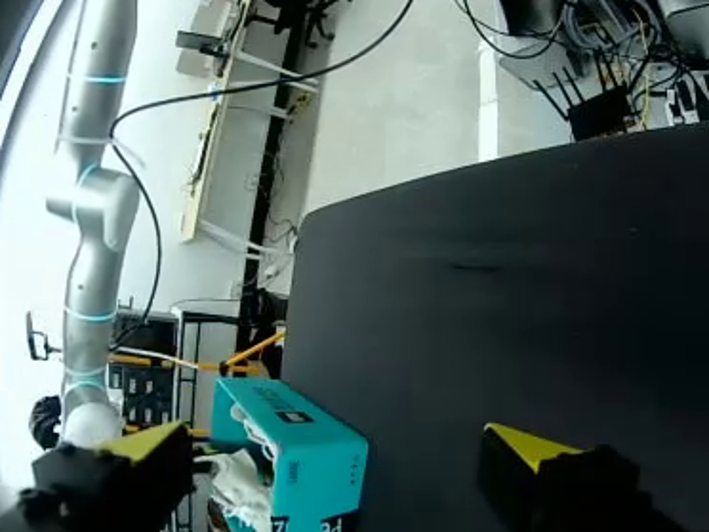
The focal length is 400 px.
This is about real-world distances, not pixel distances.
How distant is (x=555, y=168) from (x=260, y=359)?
2.721m

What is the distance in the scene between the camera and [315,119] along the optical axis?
2954mm

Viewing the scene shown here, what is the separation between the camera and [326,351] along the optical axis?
75.1 centimetres

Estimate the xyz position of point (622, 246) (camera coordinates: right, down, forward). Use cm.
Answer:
(25.3, -2.2, 31.8)

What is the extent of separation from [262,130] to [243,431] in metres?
3.260

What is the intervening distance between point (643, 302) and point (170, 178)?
3.378 meters

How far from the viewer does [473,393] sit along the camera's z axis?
0.443 metres

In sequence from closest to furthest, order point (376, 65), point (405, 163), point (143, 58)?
1. point (405, 163)
2. point (376, 65)
3. point (143, 58)

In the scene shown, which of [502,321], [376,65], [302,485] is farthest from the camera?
[376,65]

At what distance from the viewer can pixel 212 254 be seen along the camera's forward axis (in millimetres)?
3253

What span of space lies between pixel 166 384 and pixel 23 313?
1.358 m

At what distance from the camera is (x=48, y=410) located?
1.904 meters

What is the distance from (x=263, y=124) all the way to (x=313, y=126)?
2.826 feet

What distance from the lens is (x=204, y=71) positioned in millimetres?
3183

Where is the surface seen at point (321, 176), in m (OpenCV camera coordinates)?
(-0.226, -0.622, 2.731)

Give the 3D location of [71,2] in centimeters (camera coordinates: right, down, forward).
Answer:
(-250.4, -248.0, 237.2)

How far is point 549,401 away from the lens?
0.356 m

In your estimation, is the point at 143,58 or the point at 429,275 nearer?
the point at 429,275

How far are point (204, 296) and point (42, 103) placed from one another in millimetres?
2248

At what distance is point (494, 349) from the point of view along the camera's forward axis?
43.0 centimetres

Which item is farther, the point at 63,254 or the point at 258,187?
the point at 258,187

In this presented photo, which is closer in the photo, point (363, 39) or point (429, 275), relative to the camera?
point (429, 275)

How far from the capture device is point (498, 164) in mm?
468
